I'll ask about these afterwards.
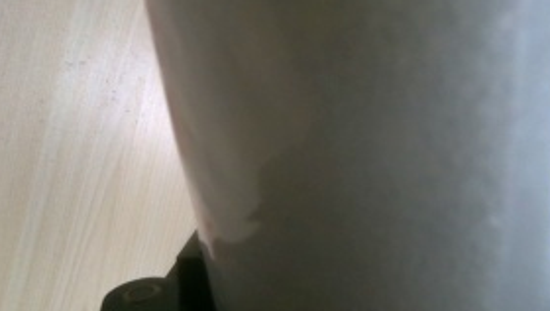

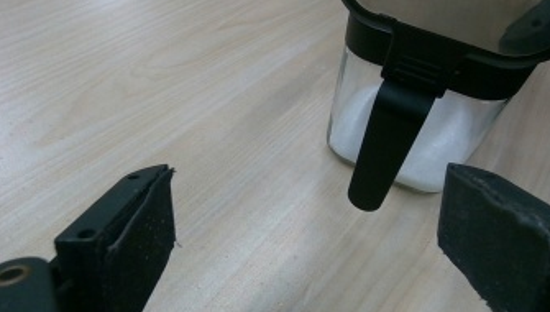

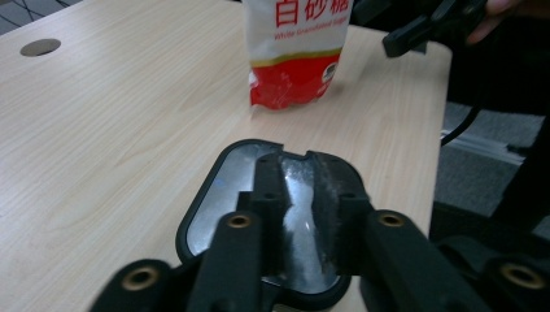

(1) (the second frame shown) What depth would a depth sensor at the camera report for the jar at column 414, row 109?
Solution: 4.8 inches.
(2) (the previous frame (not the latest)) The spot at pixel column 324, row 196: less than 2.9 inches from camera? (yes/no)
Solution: No.
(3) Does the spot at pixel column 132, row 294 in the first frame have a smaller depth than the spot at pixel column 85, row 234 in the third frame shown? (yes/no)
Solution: Yes.
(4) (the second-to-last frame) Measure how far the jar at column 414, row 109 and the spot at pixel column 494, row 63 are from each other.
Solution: 1.1 inches.
